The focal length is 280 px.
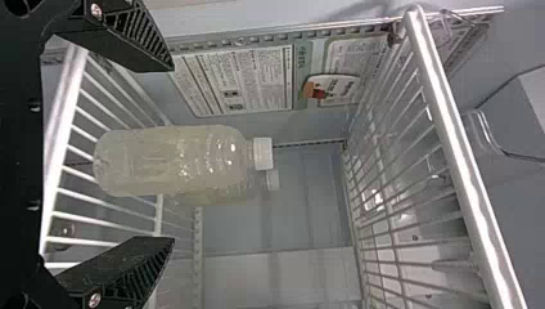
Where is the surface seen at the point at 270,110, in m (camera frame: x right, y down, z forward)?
(-0.009, -0.063, 0.406)

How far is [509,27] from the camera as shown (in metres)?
0.284

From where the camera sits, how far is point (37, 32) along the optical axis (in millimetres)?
78

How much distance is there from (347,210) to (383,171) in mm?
199

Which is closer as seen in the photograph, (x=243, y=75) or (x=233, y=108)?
(x=243, y=75)

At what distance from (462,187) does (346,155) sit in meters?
0.345

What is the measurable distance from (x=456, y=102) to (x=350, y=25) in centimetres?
26.6

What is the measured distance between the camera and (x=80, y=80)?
222 mm

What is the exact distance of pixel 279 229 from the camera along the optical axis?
510 millimetres

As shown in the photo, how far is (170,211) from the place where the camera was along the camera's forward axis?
0.388 meters

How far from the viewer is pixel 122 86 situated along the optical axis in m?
0.307

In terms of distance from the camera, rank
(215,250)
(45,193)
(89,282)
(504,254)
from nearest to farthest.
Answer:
(89,282)
(504,254)
(45,193)
(215,250)

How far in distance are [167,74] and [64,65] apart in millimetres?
105

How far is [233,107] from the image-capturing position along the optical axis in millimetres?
392

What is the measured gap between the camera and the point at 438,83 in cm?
19.9

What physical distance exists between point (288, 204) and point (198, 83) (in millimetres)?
286

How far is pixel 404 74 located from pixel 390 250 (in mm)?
212

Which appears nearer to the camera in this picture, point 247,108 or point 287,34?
point 287,34

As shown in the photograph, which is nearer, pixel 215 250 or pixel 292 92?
pixel 292 92

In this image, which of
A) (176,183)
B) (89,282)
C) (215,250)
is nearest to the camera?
(89,282)

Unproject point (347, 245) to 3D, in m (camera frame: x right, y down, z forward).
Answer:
(0.125, 0.163, 0.493)

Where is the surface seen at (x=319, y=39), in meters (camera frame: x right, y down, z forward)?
(0.043, -0.115, 0.280)

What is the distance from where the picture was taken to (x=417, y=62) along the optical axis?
0.211 metres
